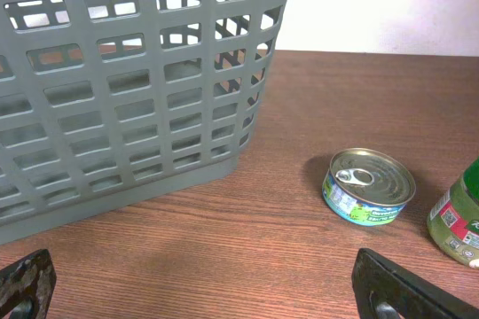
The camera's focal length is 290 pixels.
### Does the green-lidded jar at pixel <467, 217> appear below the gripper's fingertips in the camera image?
no

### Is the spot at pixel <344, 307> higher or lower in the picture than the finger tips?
lower

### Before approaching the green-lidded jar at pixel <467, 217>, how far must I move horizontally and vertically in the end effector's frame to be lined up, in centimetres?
right by 20.0 centimetres / down by 6.1 centimetres

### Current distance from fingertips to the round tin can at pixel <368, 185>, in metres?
0.226 metres

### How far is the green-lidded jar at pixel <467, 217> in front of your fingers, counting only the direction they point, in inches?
4.4 inches

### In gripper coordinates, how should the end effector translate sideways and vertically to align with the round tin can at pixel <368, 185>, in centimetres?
right by 14.9 centimetres / down by 6.1 centimetres

